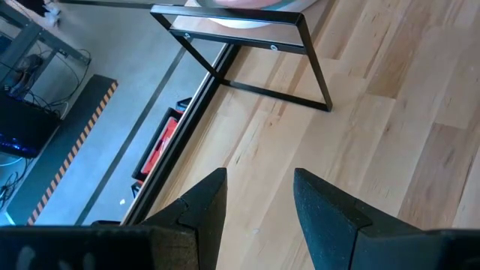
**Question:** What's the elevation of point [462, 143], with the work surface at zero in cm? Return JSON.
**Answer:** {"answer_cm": 0}

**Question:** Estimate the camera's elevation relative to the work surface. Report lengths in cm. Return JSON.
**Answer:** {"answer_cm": 32}

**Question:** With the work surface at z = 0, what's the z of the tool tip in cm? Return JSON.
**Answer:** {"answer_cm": 22}

